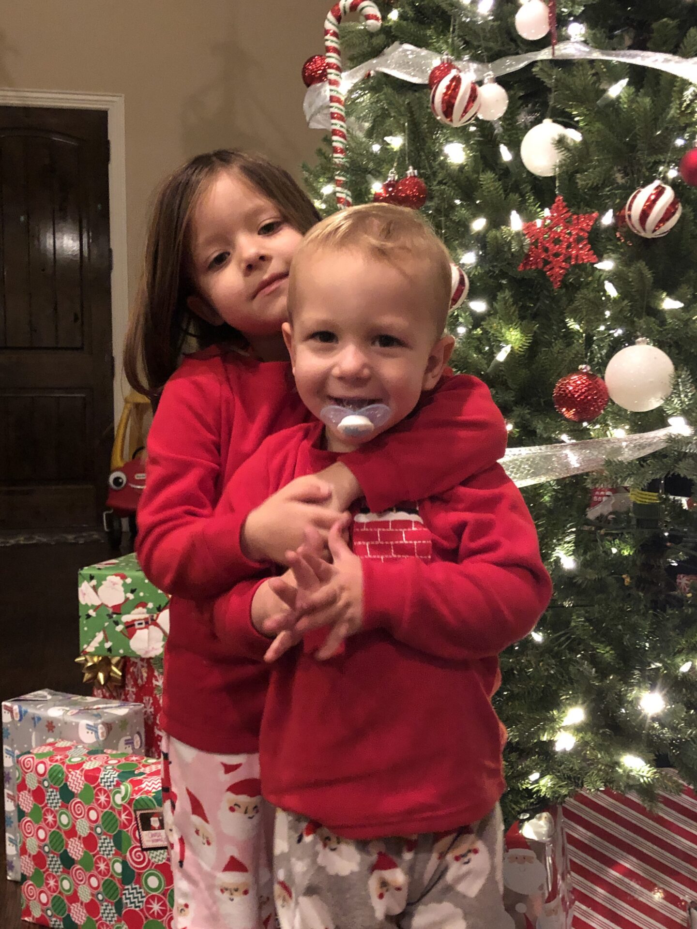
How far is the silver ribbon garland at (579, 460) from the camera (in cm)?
125.3
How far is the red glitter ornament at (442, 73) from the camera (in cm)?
139.0
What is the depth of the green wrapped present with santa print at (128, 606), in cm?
175.6
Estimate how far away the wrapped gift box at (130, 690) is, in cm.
178.8
